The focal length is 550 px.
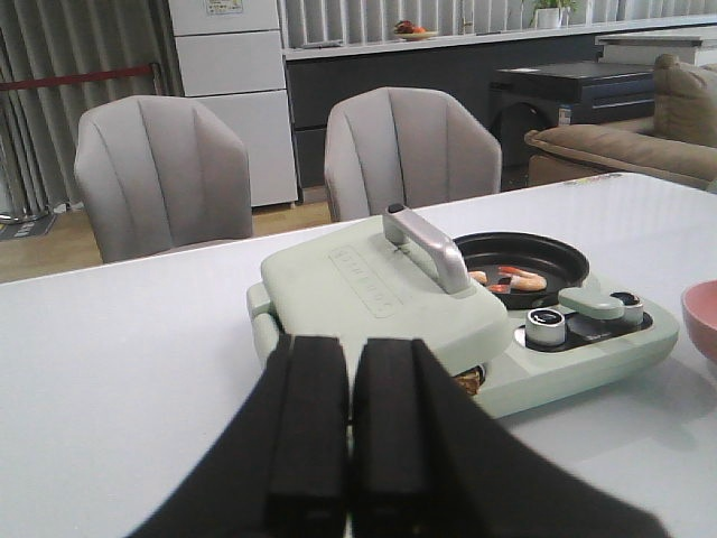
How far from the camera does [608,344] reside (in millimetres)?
475

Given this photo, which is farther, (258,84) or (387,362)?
(258,84)

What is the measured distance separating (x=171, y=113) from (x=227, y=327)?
1.228 m

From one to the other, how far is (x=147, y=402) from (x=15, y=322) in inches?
11.76

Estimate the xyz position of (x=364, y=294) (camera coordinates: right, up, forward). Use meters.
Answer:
(0.004, -0.044, 0.481)

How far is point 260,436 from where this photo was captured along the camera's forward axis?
0.079 metres

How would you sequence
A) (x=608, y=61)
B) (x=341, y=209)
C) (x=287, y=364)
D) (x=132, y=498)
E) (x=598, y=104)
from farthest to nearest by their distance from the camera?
(x=608, y=61)
(x=598, y=104)
(x=341, y=209)
(x=132, y=498)
(x=287, y=364)

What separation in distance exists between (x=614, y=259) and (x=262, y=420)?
0.778m

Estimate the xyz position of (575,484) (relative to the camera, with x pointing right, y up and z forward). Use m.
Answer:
(0.026, -0.029, 0.067)

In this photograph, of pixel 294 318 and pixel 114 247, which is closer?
pixel 294 318

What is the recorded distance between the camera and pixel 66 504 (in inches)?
16.76

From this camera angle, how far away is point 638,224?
886 mm

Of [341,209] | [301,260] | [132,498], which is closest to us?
[132,498]

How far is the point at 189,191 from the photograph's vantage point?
173.3 centimetres

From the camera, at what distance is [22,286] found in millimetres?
817

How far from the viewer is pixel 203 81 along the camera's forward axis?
10.511 ft

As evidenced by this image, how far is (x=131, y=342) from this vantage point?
2.122 feet

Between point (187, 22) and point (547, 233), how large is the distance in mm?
2811

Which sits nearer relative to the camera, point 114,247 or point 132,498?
point 132,498

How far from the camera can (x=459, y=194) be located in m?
1.496

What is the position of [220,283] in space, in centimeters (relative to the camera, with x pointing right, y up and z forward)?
(-19.8, -5.5, 78.1)

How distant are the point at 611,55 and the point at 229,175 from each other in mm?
1980

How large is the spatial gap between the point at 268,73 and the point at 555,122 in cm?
178.8
